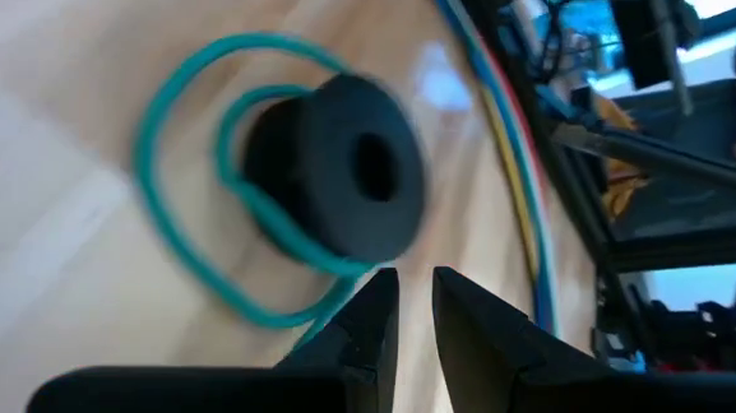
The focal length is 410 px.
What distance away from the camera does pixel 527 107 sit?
368 millimetres

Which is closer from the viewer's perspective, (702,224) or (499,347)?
(499,347)

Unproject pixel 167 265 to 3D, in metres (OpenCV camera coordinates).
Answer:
(-0.058, 0.017, 0.119)

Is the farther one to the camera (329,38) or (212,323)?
(329,38)

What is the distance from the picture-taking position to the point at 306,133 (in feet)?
0.41

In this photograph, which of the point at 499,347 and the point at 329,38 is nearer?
the point at 499,347

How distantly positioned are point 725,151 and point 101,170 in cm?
145.0

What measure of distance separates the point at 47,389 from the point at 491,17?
0.35m

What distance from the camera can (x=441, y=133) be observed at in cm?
26.4

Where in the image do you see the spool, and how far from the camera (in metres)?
(338,180), 0.130 metres

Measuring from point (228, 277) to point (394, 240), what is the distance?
57 mm

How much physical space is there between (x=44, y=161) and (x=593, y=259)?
544 millimetres

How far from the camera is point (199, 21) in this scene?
142mm

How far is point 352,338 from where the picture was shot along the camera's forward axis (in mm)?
64

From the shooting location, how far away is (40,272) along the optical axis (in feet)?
0.32

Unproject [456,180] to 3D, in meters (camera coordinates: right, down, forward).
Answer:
(0.057, -0.017, 0.267)

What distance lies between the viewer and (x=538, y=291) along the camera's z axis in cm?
33.0

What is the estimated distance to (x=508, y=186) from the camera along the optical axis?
13.21 inches
